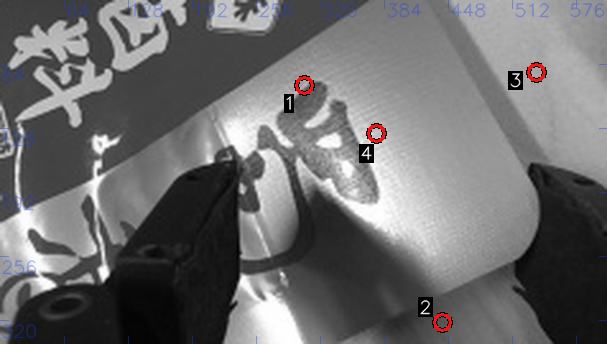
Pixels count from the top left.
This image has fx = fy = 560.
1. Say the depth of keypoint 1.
118 mm.
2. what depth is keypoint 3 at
112 mm.
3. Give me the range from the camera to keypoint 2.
112 mm.
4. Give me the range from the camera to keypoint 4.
110 mm.
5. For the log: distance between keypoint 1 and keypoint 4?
19 mm.
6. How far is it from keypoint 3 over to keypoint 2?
55 mm.
